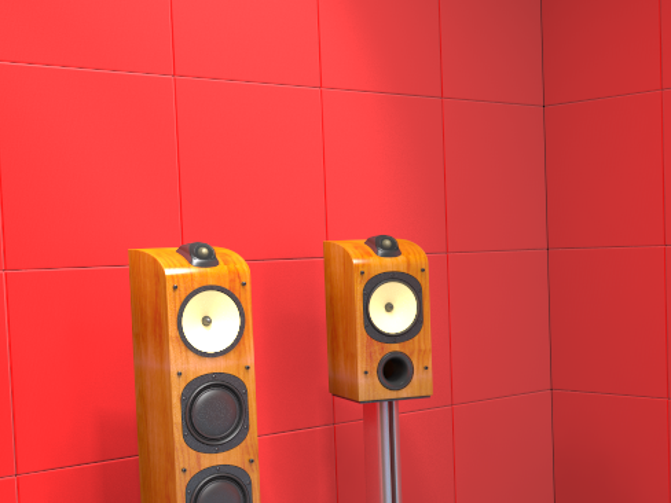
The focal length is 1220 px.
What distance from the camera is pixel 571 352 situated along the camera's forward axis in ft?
13.8

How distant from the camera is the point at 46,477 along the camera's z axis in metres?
3.06

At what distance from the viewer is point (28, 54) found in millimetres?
3066

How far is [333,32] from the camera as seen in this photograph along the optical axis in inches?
145

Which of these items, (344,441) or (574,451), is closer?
(344,441)

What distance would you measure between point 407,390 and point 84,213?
93 cm

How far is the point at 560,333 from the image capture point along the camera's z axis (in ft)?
13.9

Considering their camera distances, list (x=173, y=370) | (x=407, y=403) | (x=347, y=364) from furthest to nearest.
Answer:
(x=407, y=403), (x=347, y=364), (x=173, y=370)

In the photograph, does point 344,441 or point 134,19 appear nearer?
point 134,19

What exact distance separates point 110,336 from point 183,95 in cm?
68

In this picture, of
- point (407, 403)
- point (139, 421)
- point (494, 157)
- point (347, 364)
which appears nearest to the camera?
point (139, 421)

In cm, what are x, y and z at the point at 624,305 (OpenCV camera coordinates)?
(97, 18, 402)

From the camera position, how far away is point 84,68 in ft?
10.4

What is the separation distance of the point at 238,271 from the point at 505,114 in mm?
1659

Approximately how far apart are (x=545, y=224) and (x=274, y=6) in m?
1.31

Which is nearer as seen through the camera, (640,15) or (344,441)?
(344,441)

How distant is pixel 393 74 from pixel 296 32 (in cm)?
39

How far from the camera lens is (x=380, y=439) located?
10.2 feet

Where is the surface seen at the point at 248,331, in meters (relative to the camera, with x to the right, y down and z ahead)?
(-0.20, 0.18, 2.79)

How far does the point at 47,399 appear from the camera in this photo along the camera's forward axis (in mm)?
3067

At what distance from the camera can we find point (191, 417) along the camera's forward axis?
2721 mm

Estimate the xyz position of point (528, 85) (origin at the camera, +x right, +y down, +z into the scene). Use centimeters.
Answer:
(67, -57, 423)

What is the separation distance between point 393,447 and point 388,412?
0.30 ft
